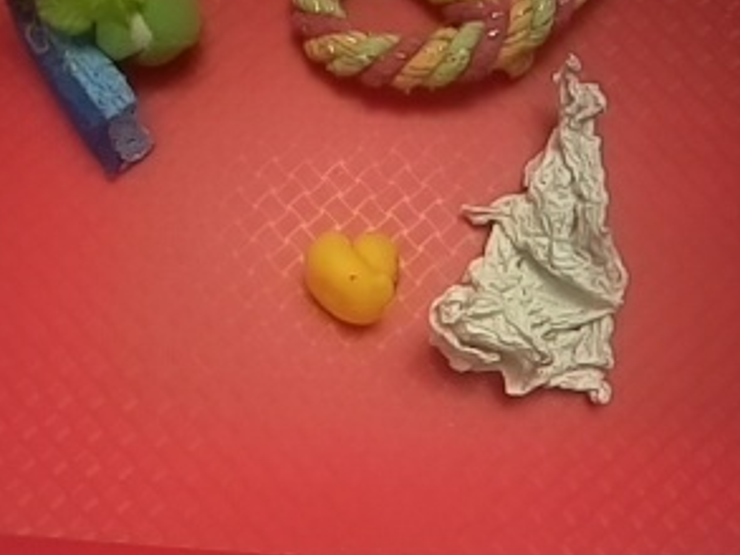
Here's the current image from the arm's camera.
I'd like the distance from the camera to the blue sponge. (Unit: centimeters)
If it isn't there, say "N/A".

27.7cm

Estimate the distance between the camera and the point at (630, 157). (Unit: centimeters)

31.0cm

